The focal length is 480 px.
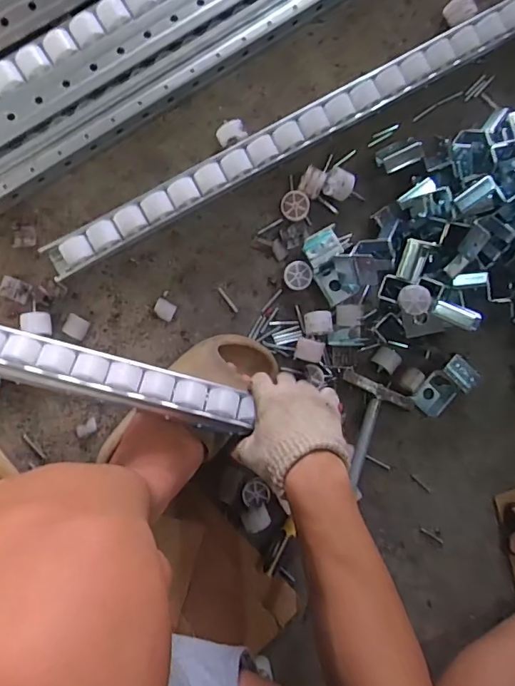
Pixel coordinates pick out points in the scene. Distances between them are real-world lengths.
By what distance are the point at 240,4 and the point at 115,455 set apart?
546 mm

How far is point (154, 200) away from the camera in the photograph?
568 mm

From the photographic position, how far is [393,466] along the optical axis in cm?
64.0

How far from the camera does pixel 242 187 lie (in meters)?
0.60

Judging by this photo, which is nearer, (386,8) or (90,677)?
(90,677)

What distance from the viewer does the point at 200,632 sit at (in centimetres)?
59.7

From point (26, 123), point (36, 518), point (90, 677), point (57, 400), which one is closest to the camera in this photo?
point (90, 677)

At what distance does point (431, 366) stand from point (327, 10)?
470 mm

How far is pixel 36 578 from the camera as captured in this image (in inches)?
6.96

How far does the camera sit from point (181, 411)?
514 mm

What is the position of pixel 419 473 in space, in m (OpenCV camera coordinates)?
(0.215, 0.174, 0.640)

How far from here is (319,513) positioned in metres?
0.40

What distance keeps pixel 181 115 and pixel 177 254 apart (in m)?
0.17

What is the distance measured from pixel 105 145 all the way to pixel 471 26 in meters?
0.47

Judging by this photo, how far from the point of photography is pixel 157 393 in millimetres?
508

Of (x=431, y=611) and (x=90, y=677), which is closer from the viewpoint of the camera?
(x=90, y=677)

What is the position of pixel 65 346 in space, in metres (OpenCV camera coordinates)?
(-0.203, 0.003, 0.510)

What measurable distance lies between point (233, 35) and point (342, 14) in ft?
0.52

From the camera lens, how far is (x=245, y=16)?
22.29 inches

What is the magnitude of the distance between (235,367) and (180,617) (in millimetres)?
316

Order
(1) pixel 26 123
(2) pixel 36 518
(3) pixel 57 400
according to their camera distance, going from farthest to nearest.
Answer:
1. (3) pixel 57 400
2. (1) pixel 26 123
3. (2) pixel 36 518

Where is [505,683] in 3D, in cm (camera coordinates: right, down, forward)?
(32.3, 44.3, 62.8)

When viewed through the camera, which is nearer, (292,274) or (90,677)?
(90,677)
